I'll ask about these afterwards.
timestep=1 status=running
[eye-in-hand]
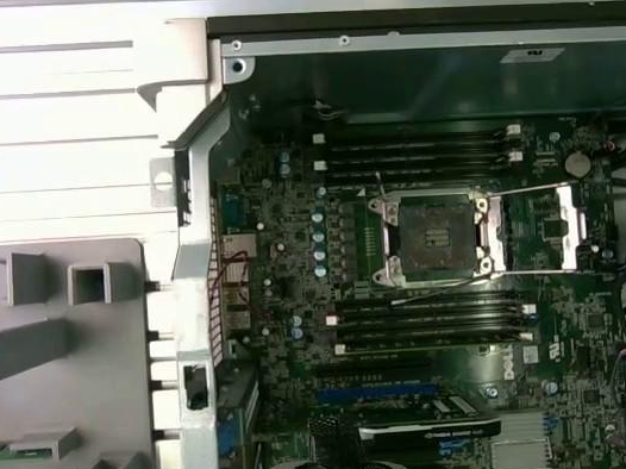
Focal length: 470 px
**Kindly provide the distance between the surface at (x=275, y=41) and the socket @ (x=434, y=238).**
Somewhere around 0.205 meters.

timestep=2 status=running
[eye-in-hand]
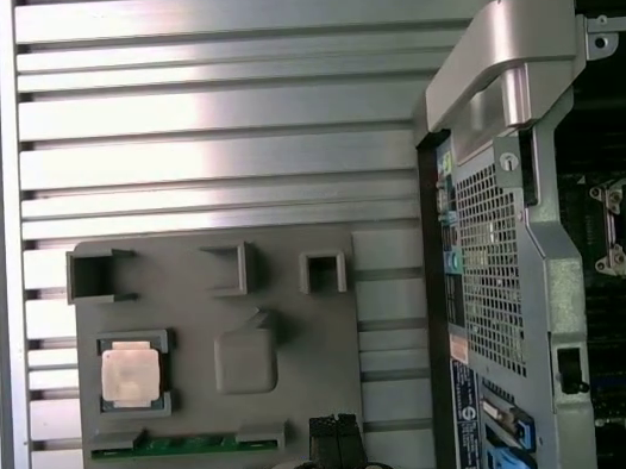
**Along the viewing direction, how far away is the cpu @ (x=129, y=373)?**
I'd estimate 0.345 meters.

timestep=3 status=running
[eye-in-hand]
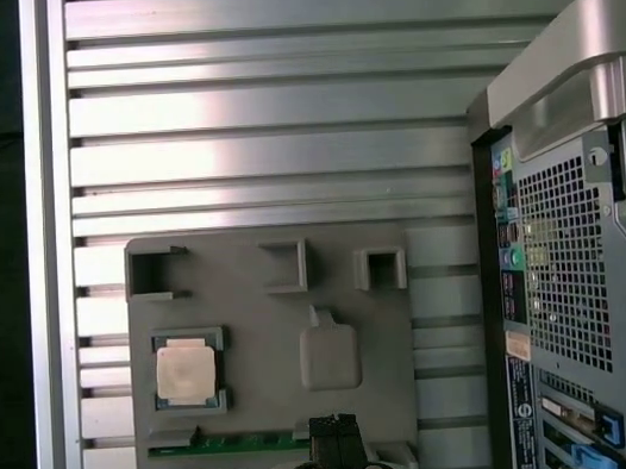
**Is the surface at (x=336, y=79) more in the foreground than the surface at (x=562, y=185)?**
nope

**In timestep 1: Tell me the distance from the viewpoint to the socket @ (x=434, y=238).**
Depth: 0.364 meters.

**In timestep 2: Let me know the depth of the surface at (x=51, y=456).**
Its depth is about 0.362 meters.

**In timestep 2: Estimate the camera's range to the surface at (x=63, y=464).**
About 0.361 meters.

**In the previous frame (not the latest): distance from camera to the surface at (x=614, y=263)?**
Approximately 0.354 meters.

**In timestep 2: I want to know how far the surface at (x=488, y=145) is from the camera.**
0.260 meters.

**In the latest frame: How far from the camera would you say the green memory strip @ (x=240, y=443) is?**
About 0.341 meters.

